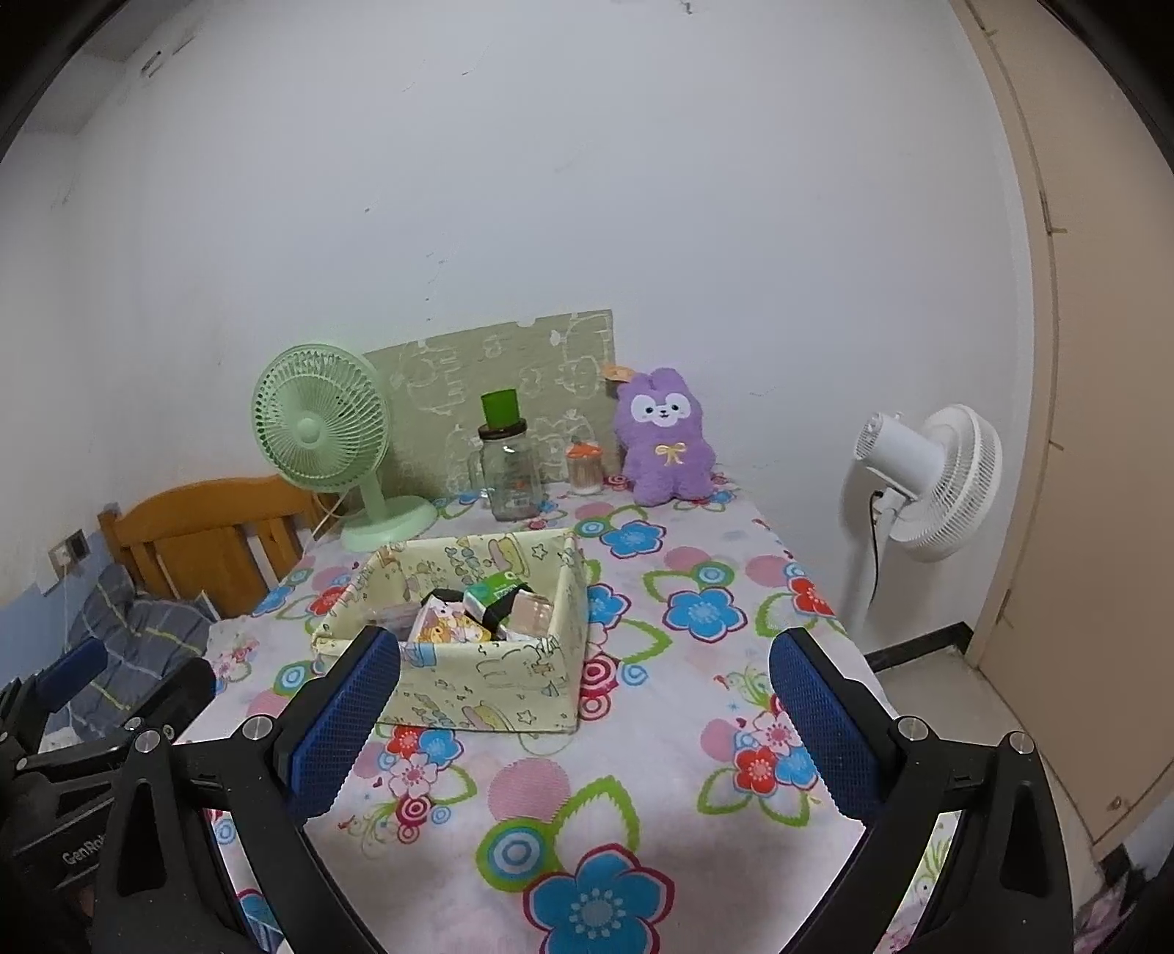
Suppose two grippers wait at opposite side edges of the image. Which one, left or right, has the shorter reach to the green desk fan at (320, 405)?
Left.

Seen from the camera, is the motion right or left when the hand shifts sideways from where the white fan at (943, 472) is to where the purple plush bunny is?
Left.

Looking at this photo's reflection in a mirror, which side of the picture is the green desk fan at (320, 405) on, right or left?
Right.

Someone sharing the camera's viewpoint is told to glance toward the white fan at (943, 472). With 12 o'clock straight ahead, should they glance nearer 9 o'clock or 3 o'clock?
3 o'clock.

